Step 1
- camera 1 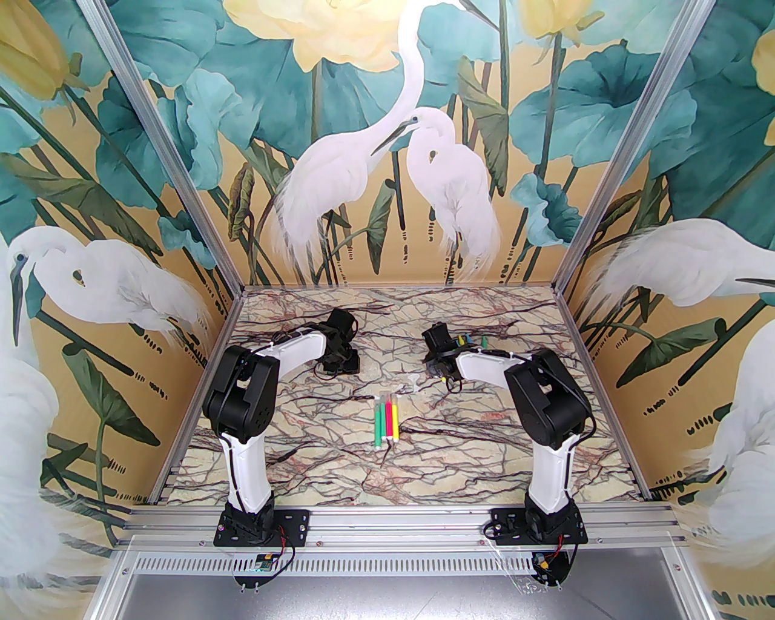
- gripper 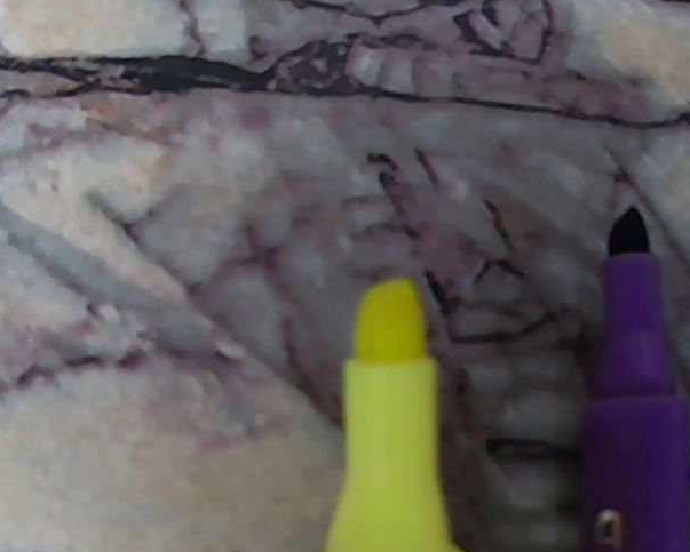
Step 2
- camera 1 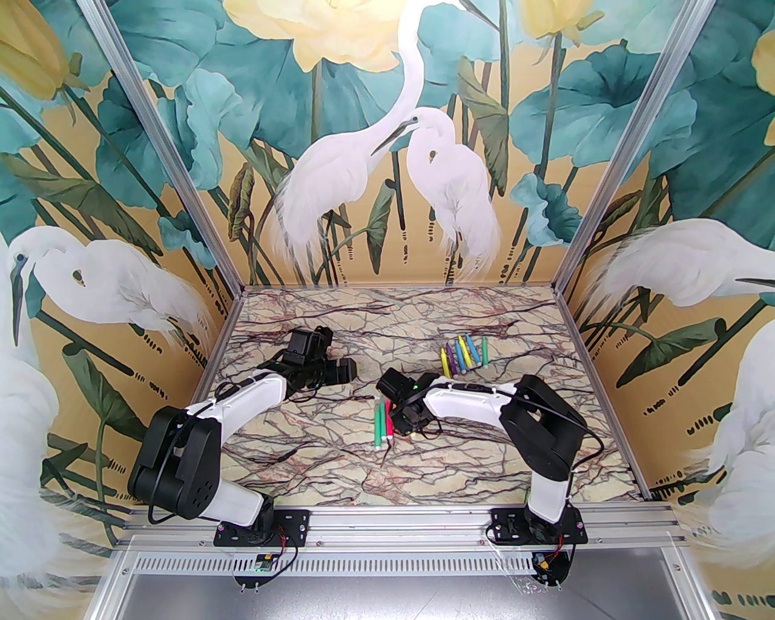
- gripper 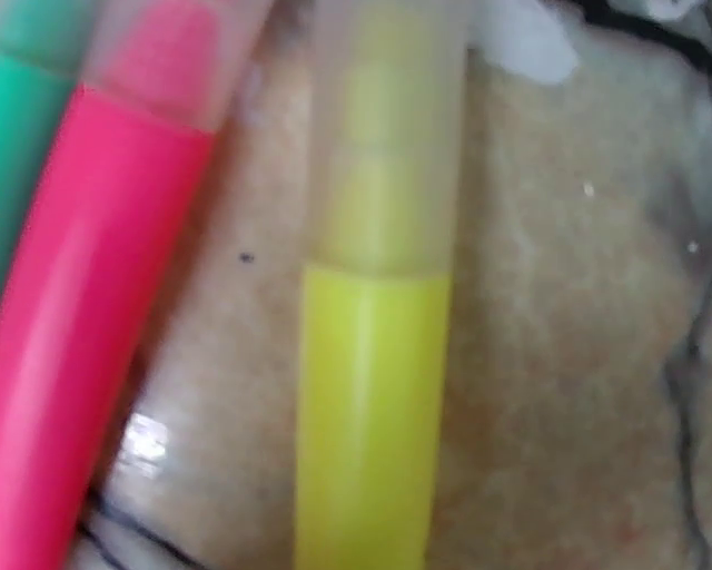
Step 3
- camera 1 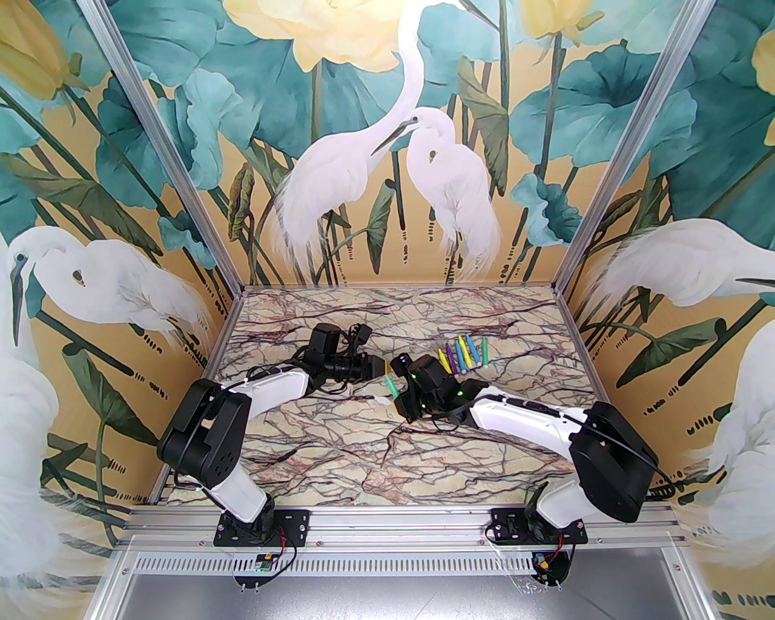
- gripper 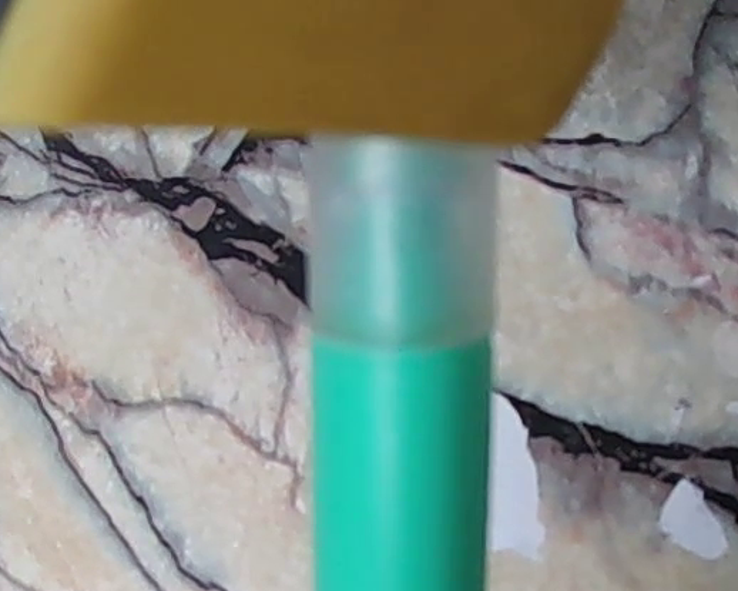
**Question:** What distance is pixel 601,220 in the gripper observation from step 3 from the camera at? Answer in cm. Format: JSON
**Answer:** {"result_cm": 19.1}

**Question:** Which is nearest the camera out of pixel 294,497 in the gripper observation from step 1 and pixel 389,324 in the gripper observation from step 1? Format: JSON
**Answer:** {"result": "pixel 389,324 in the gripper observation from step 1"}

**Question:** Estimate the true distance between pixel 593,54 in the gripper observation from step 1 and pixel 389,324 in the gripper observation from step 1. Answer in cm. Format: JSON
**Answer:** {"result_cm": 6.9}

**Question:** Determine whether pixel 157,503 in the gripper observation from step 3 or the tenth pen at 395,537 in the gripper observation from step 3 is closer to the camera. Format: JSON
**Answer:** {"result": "tenth pen at 395,537 in the gripper observation from step 3"}

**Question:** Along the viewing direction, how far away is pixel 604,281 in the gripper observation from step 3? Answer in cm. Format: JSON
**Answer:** {"result_cm": 18.7}

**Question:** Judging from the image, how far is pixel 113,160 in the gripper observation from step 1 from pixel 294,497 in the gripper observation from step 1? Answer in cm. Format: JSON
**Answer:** {"result_cm": 5.6}

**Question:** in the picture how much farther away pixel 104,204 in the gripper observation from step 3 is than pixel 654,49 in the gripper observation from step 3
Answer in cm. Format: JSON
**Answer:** {"result_cm": 3.0}

